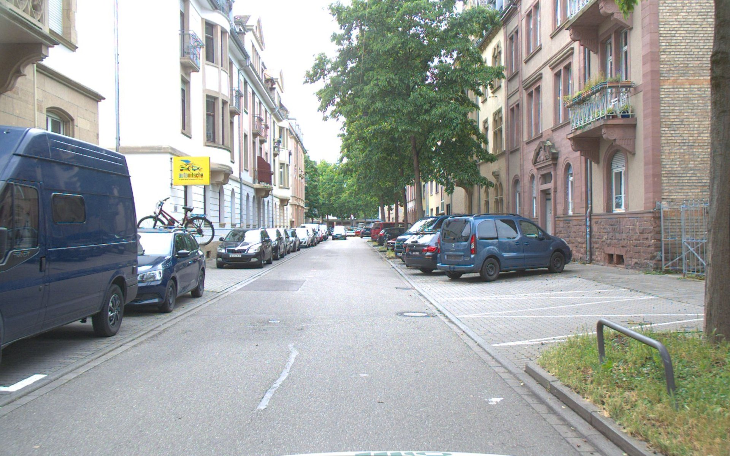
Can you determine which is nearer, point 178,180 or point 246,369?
point 246,369

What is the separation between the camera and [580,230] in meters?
22.2

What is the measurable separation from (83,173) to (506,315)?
7285mm

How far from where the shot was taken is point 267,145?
49.5 metres

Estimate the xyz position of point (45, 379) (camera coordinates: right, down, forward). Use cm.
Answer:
(-335, 152, 630)

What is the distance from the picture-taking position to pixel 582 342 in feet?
23.8

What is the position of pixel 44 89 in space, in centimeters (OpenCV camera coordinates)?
(-696, -273, 1310)

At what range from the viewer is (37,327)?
650 cm

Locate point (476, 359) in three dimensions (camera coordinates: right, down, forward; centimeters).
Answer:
(129, 157, 745)

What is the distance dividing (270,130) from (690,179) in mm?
39080

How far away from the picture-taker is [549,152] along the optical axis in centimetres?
2477

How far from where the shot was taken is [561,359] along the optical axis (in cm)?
637

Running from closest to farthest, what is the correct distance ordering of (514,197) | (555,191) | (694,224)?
1. (694,224)
2. (555,191)
3. (514,197)

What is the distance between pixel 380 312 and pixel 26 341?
6278 millimetres

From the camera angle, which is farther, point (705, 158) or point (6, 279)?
point (705, 158)

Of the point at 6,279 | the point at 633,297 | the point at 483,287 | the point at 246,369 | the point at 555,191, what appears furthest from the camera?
the point at 555,191

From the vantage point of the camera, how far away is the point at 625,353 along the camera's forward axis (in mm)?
6503

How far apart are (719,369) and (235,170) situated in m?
32.3

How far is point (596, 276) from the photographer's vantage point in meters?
17.7

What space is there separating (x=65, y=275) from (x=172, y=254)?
459 centimetres

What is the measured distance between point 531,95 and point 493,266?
542 inches

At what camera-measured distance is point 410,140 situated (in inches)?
1288

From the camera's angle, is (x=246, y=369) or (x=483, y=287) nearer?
(x=246, y=369)
